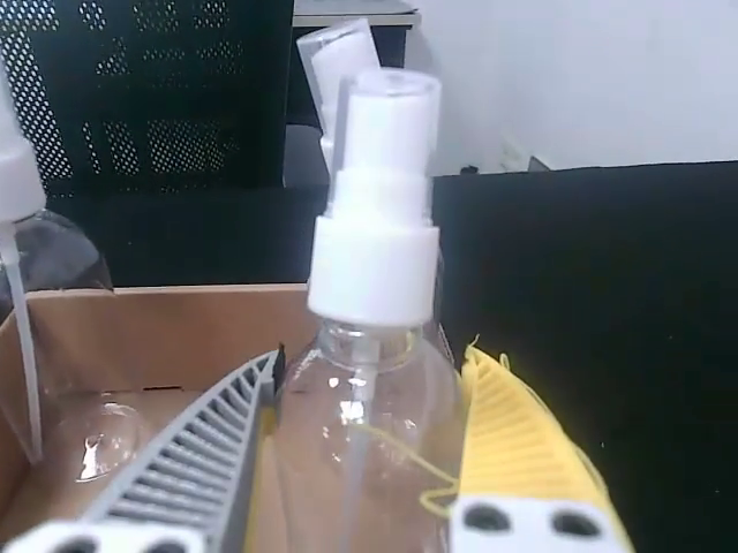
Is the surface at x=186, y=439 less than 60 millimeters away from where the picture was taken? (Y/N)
N
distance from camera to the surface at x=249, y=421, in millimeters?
99 millimeters
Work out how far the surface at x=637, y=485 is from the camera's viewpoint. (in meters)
0.216 meters
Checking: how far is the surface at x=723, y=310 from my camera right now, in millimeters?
324 millimeters
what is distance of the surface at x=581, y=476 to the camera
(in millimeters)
83 millimeters
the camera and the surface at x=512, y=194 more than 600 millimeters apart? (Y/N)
N
